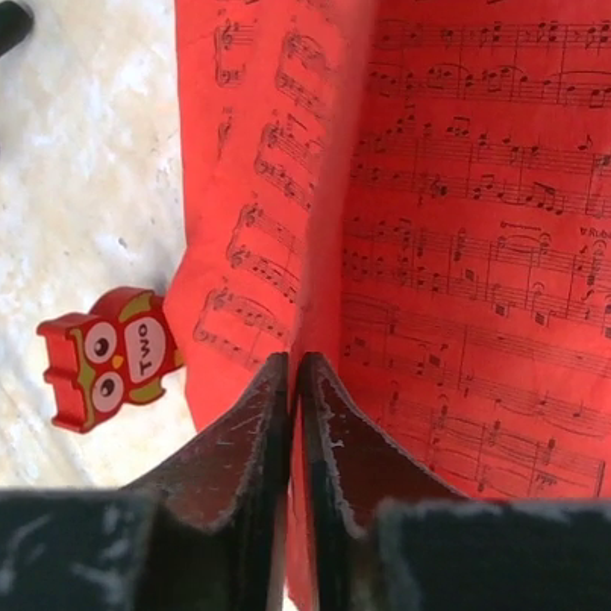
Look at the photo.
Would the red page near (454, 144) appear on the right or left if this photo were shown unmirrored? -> right
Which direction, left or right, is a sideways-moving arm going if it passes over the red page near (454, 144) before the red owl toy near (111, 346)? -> left
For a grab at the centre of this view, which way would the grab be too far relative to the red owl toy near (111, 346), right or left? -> right
